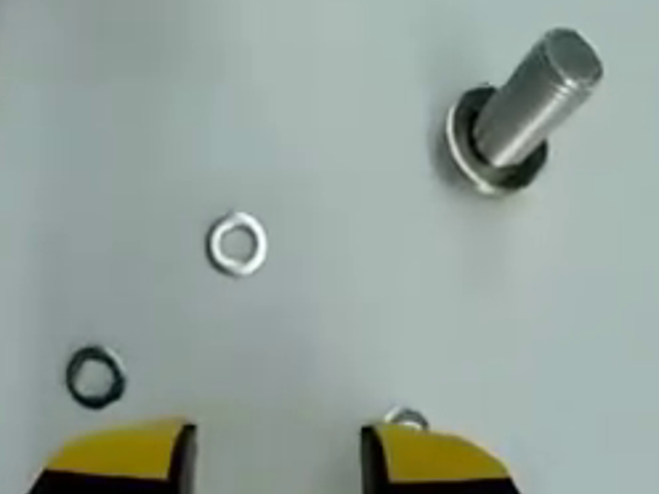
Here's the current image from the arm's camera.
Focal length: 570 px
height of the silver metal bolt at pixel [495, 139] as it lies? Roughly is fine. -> 3 inches
